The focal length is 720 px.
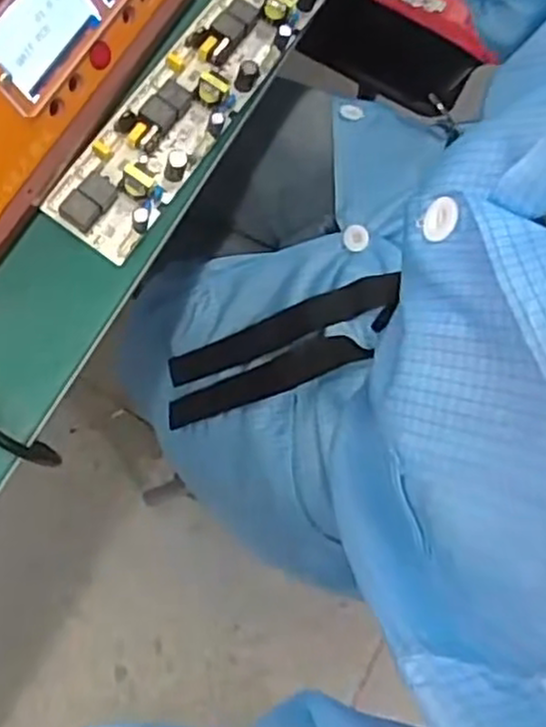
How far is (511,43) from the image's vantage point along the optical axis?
1.436 feet

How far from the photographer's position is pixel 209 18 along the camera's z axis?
0.444 meters

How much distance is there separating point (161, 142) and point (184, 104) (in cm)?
2.9

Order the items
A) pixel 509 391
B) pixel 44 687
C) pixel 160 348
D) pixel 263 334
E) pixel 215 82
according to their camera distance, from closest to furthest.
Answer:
1. pixel 509 391
2. pixel 215 82
3. pixel 263 334
4. pixel 160 348
5. pixel 44 687

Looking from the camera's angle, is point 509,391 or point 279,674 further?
point 279,674

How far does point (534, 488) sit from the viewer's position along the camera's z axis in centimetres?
25.9

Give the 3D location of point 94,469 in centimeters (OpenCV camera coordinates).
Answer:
(-26.1, 14.1, 106.7)

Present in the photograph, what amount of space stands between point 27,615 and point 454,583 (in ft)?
2.985

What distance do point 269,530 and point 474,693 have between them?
0.373 metres

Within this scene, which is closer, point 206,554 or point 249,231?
point 249,231

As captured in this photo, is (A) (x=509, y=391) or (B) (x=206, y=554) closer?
(A) (x=509, y=391)

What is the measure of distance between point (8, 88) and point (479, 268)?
0.253 meters

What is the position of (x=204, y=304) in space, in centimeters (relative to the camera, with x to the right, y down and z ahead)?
(-5.9, -5.3, 60.8)

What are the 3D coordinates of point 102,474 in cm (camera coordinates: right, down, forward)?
(-25.0, 14.9, 107.3)

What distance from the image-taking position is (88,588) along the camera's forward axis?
1.076 metres

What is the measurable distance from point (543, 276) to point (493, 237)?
27mm

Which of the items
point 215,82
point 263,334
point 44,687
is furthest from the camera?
point 44,687

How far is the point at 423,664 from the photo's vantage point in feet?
0.836

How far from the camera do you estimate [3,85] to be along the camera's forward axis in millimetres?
353

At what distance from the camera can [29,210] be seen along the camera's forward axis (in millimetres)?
402

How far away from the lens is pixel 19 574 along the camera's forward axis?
41.16 inches

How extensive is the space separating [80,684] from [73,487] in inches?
9.79

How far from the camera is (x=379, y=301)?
1.690ft
